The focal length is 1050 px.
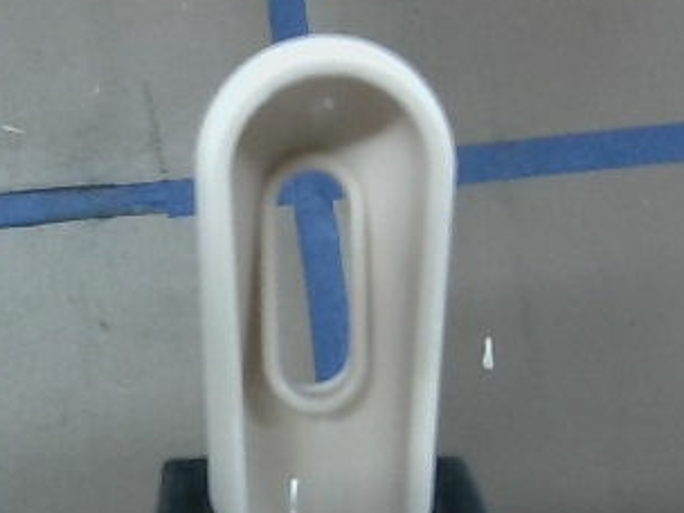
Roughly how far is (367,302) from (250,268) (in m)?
0.022

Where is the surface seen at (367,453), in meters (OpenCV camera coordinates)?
(0.004, 0.030, 0.164)

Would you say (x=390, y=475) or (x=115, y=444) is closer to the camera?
(x=390, y=475)

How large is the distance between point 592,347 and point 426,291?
0.432 ft

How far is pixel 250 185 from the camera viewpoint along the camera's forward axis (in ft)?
0.494

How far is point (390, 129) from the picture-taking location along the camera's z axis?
148mm

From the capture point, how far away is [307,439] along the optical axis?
166mm

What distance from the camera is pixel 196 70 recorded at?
273mm

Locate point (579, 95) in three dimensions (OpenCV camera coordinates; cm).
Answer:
(6.0, -4.1, 27.5)

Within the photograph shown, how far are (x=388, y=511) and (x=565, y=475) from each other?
0.116 metres

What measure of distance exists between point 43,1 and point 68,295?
0.079 meters

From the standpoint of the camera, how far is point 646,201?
0.273 metres

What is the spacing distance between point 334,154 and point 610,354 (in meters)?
0.136

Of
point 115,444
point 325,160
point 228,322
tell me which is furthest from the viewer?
point 115,444

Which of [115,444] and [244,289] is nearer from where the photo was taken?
[244,289]

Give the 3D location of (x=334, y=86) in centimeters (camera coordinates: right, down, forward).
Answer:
(-0.1, -2.3, 14.2)

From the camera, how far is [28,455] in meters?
0.262

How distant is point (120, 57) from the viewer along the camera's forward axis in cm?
27.3

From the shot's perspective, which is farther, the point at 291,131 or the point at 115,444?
the point at 115,444

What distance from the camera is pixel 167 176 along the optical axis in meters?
0.270

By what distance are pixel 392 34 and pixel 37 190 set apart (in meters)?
0.101

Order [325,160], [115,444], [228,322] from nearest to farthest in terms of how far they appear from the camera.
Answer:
[228,322], [325,160], [115,444]

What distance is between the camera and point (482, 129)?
274 mm
